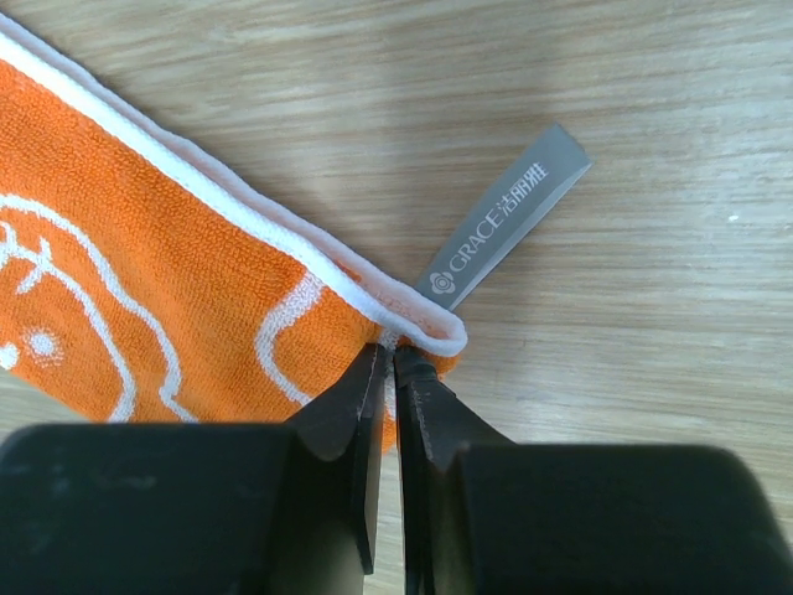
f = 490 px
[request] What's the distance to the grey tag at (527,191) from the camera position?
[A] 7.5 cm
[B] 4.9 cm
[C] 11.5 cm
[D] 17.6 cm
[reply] [C] 11.5 cm
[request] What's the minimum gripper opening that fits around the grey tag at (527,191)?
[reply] 1.4 cm
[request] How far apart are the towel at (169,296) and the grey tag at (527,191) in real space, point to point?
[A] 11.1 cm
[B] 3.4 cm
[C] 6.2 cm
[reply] [A] 11.1 cm
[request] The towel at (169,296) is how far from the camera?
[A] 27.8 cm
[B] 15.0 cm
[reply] [B] 15.0 cm
